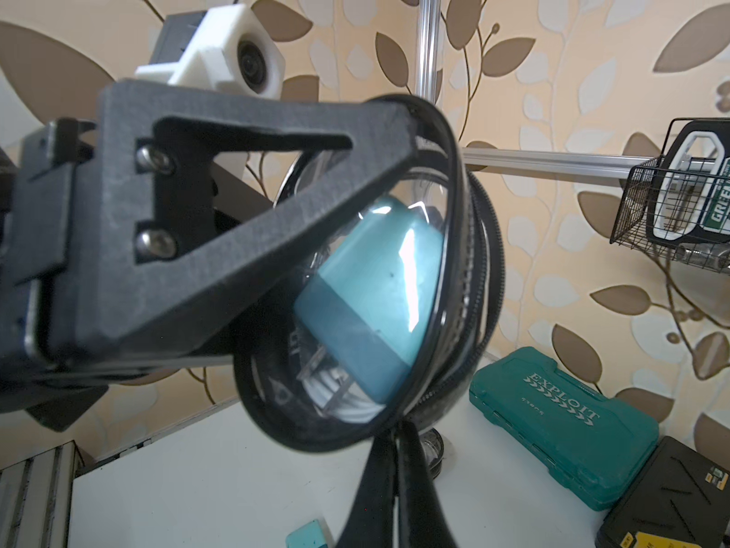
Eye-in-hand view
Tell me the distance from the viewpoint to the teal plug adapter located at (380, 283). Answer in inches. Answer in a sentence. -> The camera is separated from the teal plug adapter located at (380, 283) by 3.6 inches.
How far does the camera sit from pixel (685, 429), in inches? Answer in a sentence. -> In this image, the depth of pixel (685, 429) is roughly 17.8 inches.
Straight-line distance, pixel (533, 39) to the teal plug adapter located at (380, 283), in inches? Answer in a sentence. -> The real-world distance between pixel (533, 39) and the teal plug adapter located at (380, 283) is approximately 25.5 inches.
